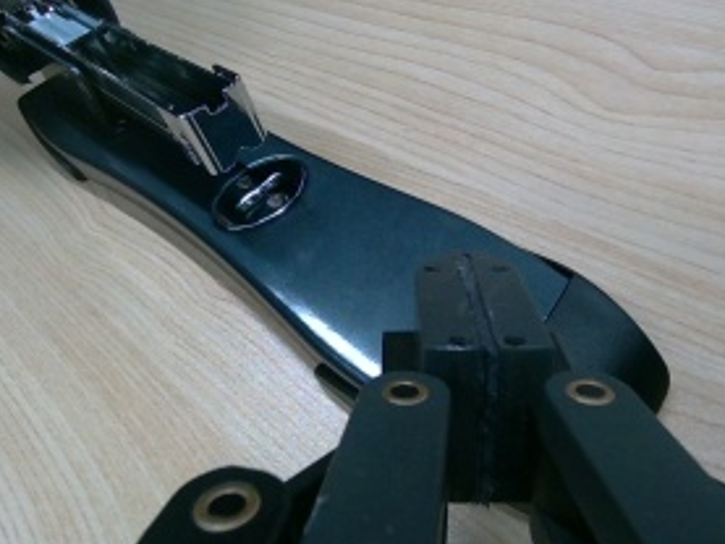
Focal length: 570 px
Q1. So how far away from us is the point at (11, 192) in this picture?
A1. approximately 21.8 cm

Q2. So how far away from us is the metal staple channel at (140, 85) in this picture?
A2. approximately 15.1 cm

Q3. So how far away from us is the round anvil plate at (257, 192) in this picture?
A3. approximately 15.5 cm

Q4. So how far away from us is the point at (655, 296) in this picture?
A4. approximately 12.5 cm

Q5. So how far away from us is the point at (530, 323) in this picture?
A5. approximately 7.4 cm

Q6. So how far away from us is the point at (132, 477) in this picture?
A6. approximately 13.2 cm

